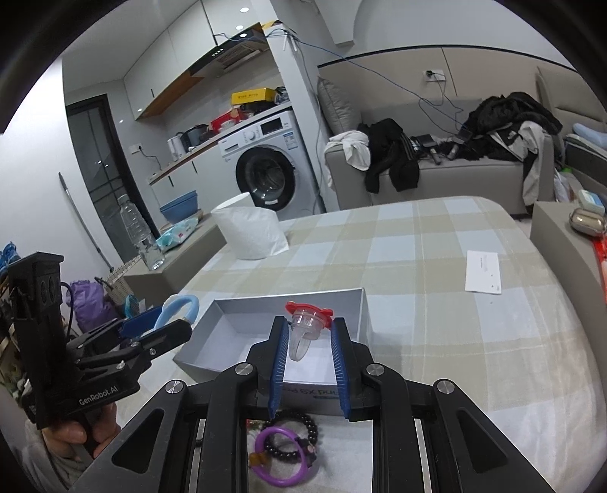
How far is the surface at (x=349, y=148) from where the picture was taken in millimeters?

1029 millimeters.

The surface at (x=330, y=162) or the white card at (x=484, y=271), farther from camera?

The surface at (x=330, y=162).

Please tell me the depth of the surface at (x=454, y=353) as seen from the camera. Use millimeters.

176 millimeters.

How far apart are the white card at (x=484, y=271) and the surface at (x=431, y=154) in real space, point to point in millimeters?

1018 millimeters.

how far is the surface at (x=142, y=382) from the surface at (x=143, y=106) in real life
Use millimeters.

2542 millimeters.

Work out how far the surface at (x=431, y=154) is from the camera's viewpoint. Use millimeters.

988 millimeters.

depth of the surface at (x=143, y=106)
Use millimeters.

1470 millimeters.

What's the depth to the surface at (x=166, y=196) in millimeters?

1945 millimeters.

